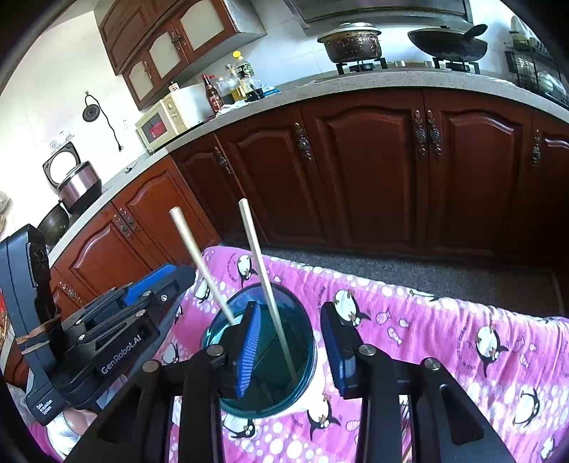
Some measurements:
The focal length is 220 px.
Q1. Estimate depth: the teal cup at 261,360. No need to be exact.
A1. Approximately 201 mm.

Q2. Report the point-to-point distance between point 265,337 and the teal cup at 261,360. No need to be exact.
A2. Just about 25 mm.

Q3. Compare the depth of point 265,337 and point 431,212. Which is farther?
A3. Point 431,212 is further away.

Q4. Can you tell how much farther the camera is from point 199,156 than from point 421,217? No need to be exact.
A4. Point 199,156 is farther by 232 mm.

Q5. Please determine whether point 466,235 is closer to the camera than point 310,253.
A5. Yes

